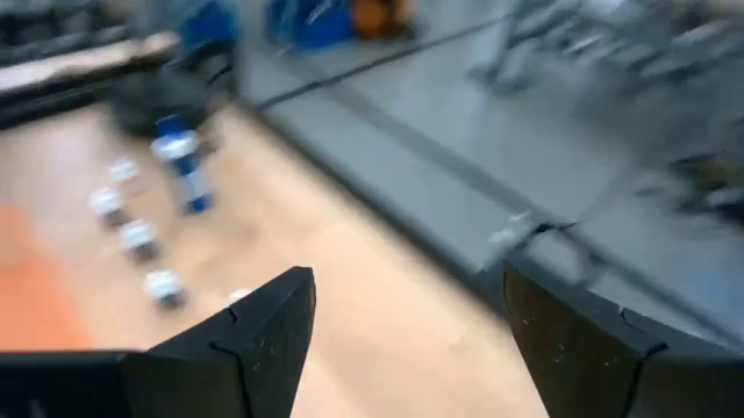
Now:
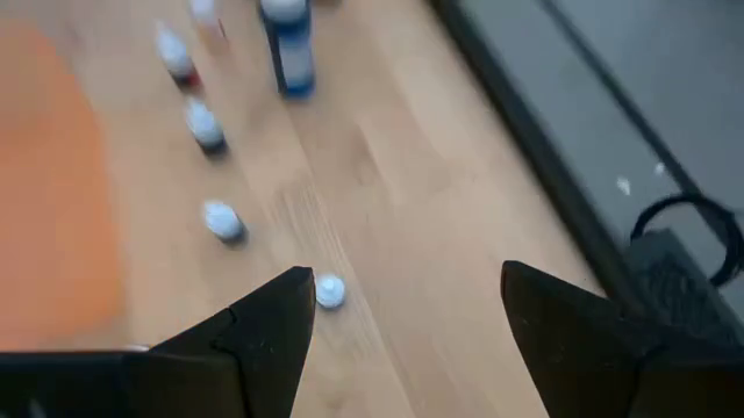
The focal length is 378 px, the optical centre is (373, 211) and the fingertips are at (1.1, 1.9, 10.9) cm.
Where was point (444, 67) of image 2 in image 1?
[300, 172]
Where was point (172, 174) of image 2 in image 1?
[119, 276]
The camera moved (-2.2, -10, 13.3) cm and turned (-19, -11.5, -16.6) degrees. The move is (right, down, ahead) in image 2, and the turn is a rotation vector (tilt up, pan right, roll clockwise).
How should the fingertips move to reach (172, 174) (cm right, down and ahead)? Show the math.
Match in image 1: (119, 276)
Lens distortion: small
Corrected for the turn = (119, 276) rotated by (19, 11.5, 16.6) degrees = (222, 91)
Parallax in y = 91 − 174 = -83 px
Pixels from centre = 91 − 211 = -120 px
Depth = (focal length × move down − pixels from centre × move ahead) / parallax = (378 × (-10) − (-120) × 13.3) / (-83) = (-3780 − (-1596)) / (-83) = -2184 / (-83) = 26.3 cm
Right of the camera = (x − centre x) × depth / focal length = (172 − 373) × 26.3 / 378 = -14.0 cm
Down from the camera = (y − centre y) × depth / focal length = (174 − 211) × 26.3 / 378 = -2.6 cm
From the fingertips = (right, down, depth) − fingertips = (-14.0, -2.6, 26.3) − (1.1, 1.9, 10.9) = (-15.1, -4.5, 15.4) cm
Between the fingers? no
